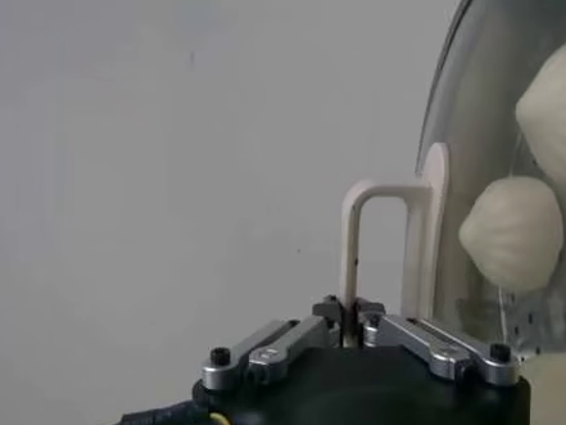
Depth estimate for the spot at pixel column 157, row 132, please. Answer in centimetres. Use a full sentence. The spot at pixel column 157, row 132 sits 50.8 cm from the camera.
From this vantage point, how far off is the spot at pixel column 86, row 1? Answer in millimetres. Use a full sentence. Seen from the camera, the spot at pixel column 86, row 1 lies at a depth of 489 mm.
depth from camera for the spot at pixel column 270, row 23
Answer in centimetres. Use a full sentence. The estimated depth of the spot at pixel column 270, row 23 from the camera is 47.4 cm.
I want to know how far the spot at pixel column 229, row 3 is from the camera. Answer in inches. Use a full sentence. From the viewpoint of this photo, the spot at pixel column 229, row 3 is 18.7 in away.
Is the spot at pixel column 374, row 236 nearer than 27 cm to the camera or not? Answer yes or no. No.
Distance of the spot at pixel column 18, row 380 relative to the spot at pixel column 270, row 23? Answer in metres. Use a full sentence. Taking depth into account, the spot at pixel column 270, row 23 and the spot at pixel column 18, row 380 are 0.543 m apart.
